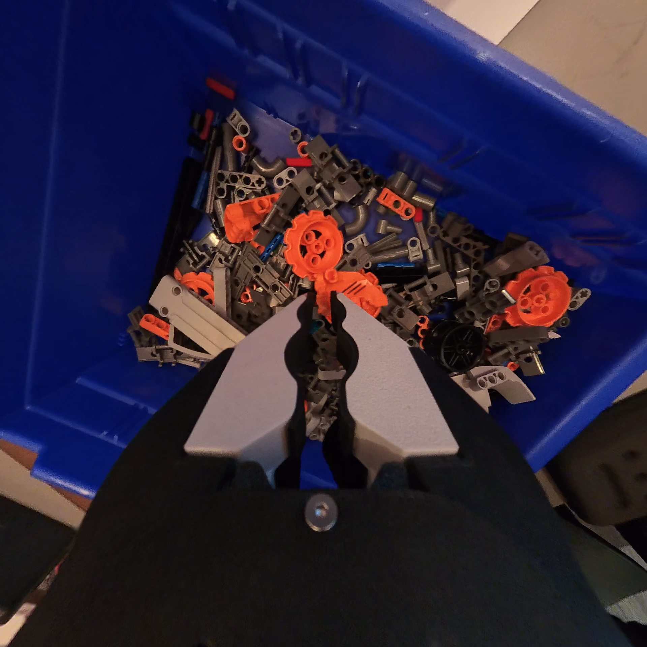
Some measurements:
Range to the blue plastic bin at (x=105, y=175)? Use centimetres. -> Approx. 12.4 centimetres
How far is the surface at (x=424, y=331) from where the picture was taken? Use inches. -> Approx. 7.3 inches
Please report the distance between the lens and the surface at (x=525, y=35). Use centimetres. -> Approx. 14.1 centimetres
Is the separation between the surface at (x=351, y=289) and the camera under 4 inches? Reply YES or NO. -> NO
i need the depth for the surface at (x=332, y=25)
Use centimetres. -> Approx. 7.6 centimetres
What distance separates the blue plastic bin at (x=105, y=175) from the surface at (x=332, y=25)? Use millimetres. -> Approx. 114 millimetres
